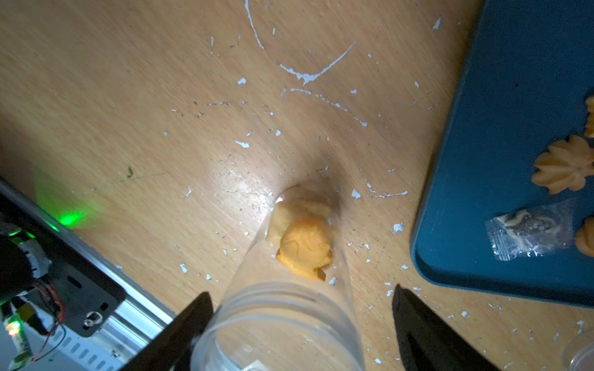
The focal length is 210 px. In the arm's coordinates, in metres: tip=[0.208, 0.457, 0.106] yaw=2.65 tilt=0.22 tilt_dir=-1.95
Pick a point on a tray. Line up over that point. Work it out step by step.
Tray: pixel (514, 96)
Where the gripper would land: (304, 216)
Gap right in the picture ≈ 0.156 m
Gap up in the picture ≈ 0.095 m
Picture right, in the arm's axes = (cos(yaw), sin(yaw)) = (cos(2.65), sin(2.65)) = (-0.882, 0.472)
Picture up, in the arm's axes = (-sin(yaw), cos(yaw)) = (-0.472, -0.882)
Move = gap right × picture right + gap up × picture up = 0.156 × (-0.882, 0.472) + 0.095 × (-0.472, -0.882) = (-0.182, -0.010) m
New position = tip + move = (0.208, 0.457) + (-0.182, -0.010) = (0.026, 0.447) m
Length of the move = √((-0.182)² + (-0.010)²) = 0.182 m
Lined up before moving (within 0.02 m)? 0.182 ≥ 0.02, so no
